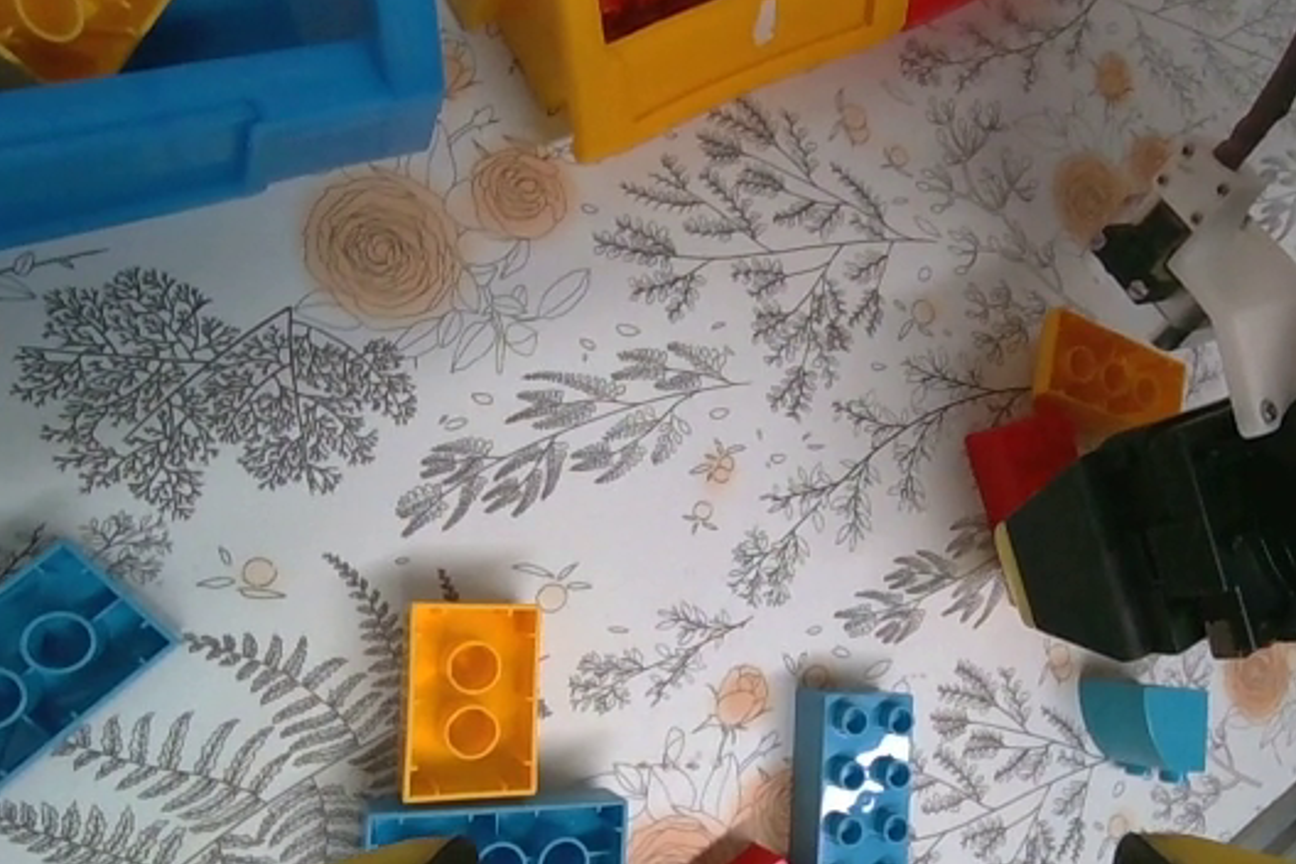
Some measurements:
The span of the orange lego seen at 472,651 from edge to edge is 3.0 centimeters.
Of the blue bin seen at 293,62 and the orange lego seen at 472,651, the camera is farther from the orange lego.
Taking its longest dimension, the orange lego seen at 472,651 measures about 4.7 centimeters.
Of the two, the blue brick seen at 855,737 and the orange brick seen at 1118,384, the farther is the orange brick.
